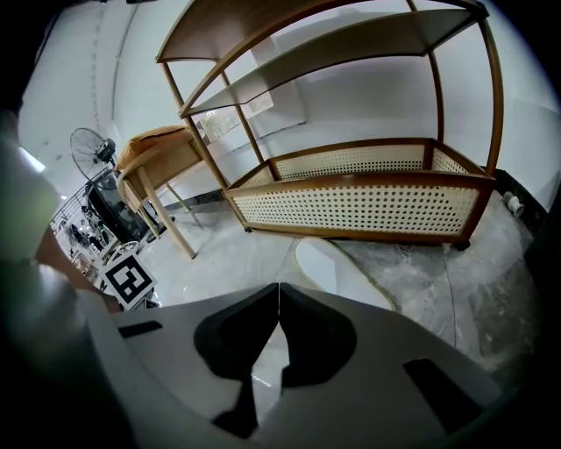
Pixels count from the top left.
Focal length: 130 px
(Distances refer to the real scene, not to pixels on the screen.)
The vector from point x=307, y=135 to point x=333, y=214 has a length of 37 centimetres.
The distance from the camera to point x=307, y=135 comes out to 46 centimetres.
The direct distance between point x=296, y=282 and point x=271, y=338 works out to 13 centimetres.
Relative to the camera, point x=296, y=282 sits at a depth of 29 centimetres.
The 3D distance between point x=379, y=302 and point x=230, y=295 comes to 27 centimetres.
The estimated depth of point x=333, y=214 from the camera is 27 centimetres.
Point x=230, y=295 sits 8 centimetres from the camera.
